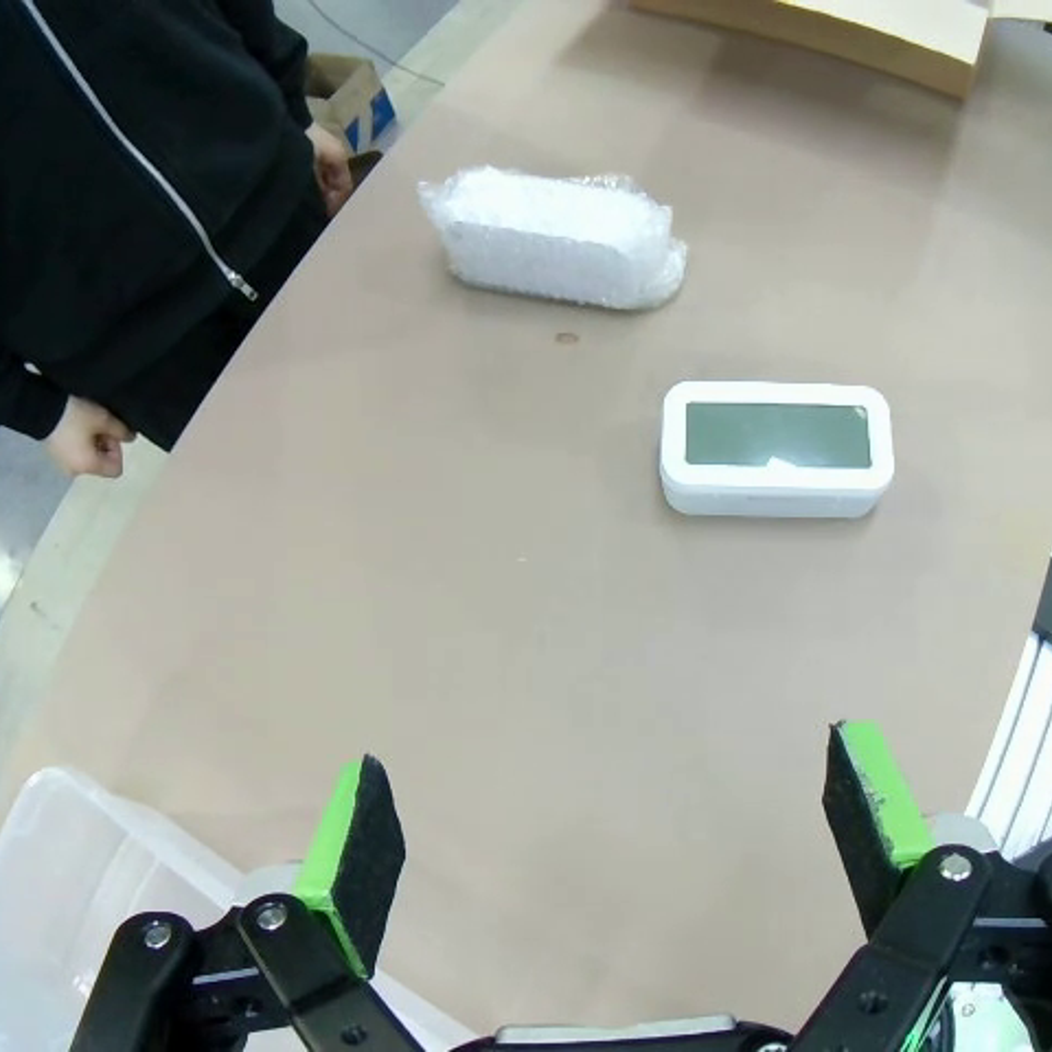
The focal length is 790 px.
Please, the length of the white digital clock at (779, 450)? No need to be exact. ~0.14 metres
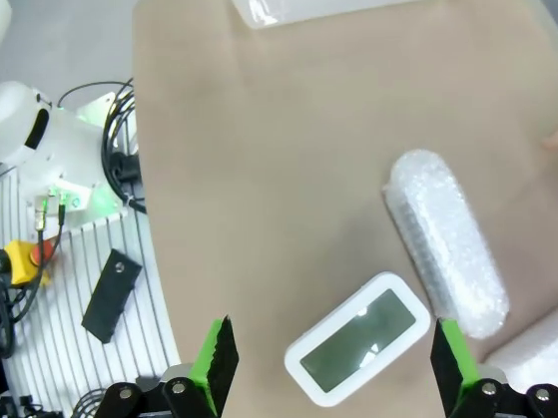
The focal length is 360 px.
Please, the length of the white clock at (375, 325)? No need to be exact. ~0.13 metres
